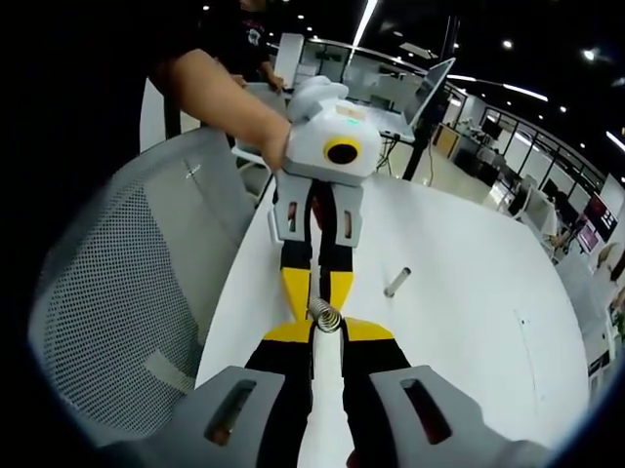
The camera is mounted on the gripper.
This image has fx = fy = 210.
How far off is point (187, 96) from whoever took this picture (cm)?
Around 18.7 cm.

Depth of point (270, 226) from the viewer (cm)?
Around 16.6 cm.

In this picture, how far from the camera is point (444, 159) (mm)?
Around 4193 mm.

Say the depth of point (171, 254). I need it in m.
Around 0.192 m.

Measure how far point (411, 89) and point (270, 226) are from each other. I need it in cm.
Around 576.8 cm.

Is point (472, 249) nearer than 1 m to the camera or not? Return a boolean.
True

